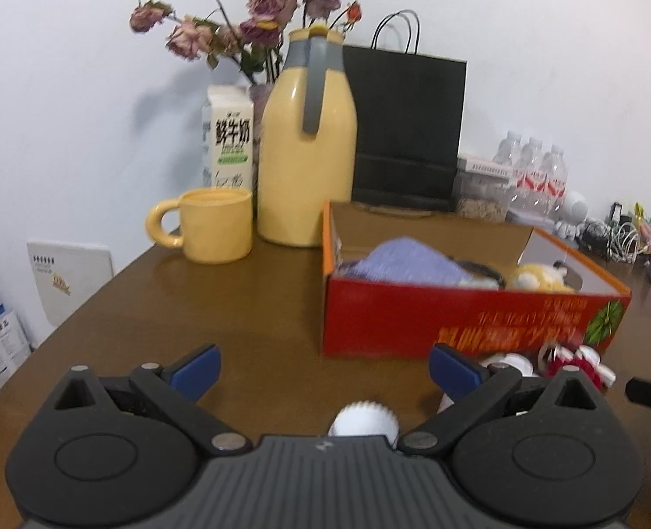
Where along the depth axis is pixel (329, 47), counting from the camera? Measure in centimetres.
37.4 cm
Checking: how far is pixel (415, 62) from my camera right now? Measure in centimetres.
47.7 cm
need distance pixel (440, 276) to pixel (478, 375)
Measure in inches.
9.3 in
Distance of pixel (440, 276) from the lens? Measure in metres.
0.324 m
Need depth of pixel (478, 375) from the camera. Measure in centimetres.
9.9 cm
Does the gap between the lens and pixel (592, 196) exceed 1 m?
nope
